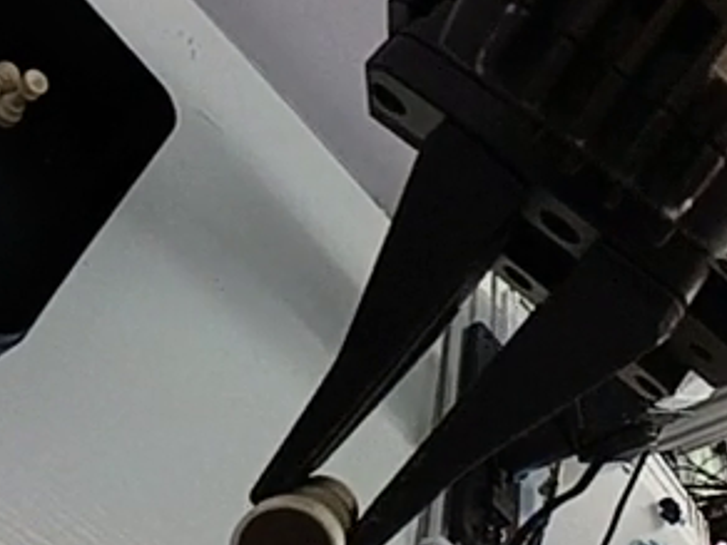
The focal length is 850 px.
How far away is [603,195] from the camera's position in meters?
0.140

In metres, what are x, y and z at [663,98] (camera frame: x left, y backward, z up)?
(-0.049, -0.131, 0.028)

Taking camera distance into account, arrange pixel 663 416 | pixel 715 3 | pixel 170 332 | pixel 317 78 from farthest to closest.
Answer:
pixel 317 78 → pixel 663 416 → pixel 170 332 → pixel 715 3

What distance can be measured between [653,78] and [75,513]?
0.927 feet

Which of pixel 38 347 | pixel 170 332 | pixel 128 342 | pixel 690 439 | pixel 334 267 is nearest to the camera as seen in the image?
pixel 38 347

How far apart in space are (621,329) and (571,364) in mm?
10

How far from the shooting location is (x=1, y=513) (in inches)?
11.52

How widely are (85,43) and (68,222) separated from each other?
0.285 feet

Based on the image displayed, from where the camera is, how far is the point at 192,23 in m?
0.555

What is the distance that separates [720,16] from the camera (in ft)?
0.427

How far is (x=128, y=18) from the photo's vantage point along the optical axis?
498 mm

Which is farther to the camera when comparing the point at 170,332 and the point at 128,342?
the point at 170,332

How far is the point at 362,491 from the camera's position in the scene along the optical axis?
0.481 meters

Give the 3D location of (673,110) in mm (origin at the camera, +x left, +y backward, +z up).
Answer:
(-49, -126, 25)

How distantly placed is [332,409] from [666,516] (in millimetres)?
815

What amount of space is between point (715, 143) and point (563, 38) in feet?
0.100

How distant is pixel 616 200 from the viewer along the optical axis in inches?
5.49

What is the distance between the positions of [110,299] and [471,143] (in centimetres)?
28.2

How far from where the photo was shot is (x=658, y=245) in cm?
13.8

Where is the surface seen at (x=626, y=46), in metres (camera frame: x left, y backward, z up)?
(-0.044, -0.133, 0.037)

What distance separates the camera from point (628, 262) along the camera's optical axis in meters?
0.138

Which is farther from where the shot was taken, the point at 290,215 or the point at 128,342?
the point at 290,215
